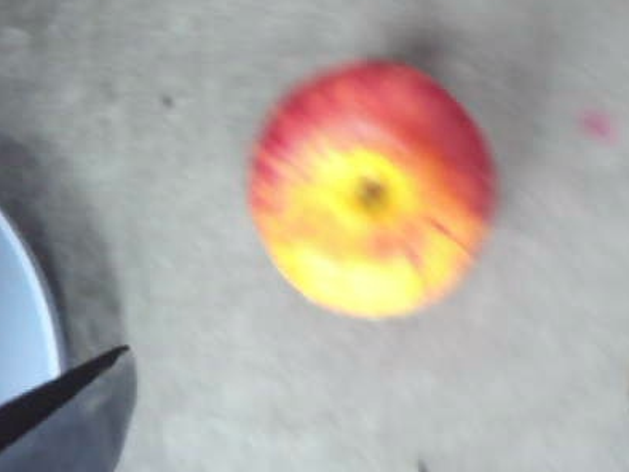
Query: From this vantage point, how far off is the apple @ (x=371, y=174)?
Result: Around 200 mm.
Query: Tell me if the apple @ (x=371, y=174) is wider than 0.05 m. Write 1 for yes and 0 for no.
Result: 1
